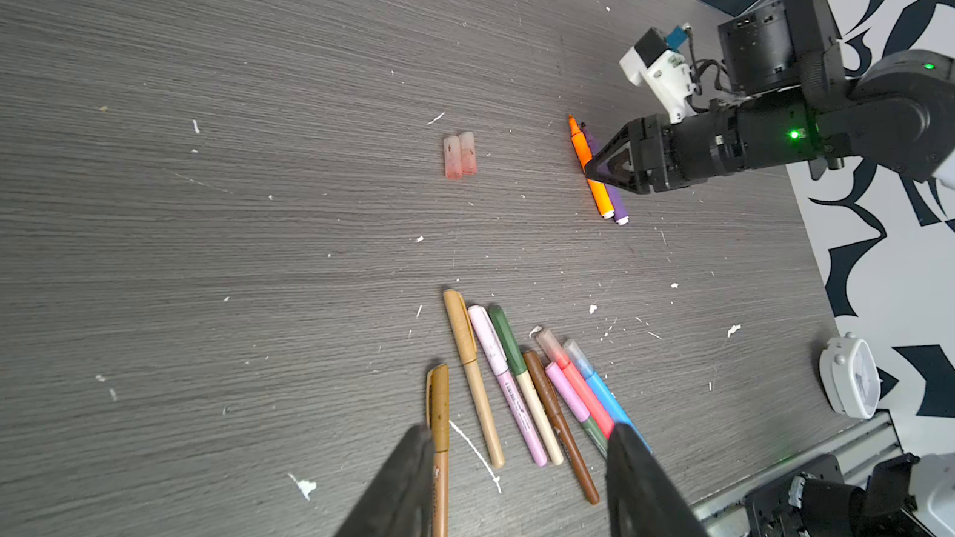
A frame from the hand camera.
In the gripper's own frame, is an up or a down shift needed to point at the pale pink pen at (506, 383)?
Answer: down
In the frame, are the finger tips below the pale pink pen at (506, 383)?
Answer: yes
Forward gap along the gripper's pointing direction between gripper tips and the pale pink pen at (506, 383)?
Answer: ~188mm
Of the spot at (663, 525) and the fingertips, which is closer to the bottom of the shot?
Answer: the spot at (663, 525)
